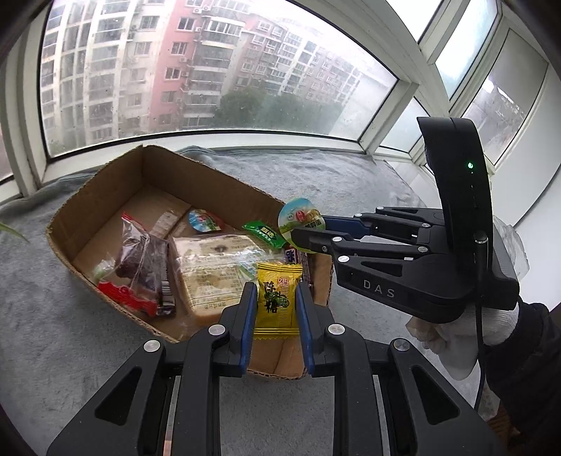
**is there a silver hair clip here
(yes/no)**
no

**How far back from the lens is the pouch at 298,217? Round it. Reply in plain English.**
I'd say 19 centimetres.

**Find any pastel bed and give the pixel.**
I can't tell, because I don't see any pastel bed.

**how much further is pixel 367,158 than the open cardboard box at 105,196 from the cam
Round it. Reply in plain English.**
Around 48 centimetres, I think.

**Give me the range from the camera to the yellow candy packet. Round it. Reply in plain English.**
It's 12 centimetres away.

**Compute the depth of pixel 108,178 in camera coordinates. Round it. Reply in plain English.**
Depth: 18 centimetres.

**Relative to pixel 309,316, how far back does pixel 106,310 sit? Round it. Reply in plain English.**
by 6 centimetres

